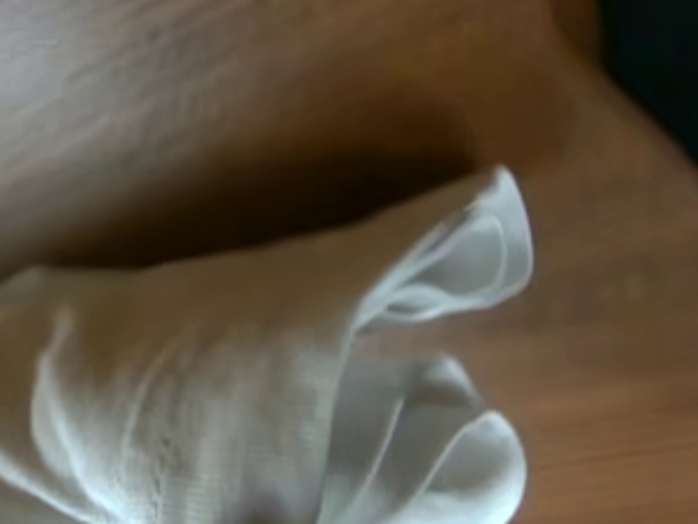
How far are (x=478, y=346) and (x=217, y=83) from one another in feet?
0.279

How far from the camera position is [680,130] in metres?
0.150

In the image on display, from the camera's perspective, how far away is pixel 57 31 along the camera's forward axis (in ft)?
0.531

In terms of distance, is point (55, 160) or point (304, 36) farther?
point (55, 160)

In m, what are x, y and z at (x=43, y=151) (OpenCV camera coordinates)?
(-0.074, -0.027, 0.178)

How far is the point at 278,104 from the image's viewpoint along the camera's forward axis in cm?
16.2

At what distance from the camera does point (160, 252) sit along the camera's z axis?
0.187 meters

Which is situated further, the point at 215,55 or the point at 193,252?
the point at 193,252

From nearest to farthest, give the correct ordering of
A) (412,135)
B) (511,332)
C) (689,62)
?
(689,62) → (412,135) → (511,332)

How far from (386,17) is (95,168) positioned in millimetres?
77

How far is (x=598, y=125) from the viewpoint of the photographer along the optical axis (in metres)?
0.154

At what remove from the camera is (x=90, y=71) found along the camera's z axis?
166 mm

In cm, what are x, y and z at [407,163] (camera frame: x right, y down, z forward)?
(1.2, -2.1, 16.4)

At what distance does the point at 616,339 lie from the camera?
0.177 meters

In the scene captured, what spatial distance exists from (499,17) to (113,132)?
0.086m

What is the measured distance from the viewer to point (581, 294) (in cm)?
17.3

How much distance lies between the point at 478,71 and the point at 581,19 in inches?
0.77

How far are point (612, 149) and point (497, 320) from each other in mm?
45

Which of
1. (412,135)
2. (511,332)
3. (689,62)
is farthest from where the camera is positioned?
(511,332)

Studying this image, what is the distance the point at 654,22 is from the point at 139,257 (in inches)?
4.78

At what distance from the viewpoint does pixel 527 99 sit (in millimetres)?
154

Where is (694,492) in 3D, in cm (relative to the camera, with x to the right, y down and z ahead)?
(8.2, 5.6, 19.5)
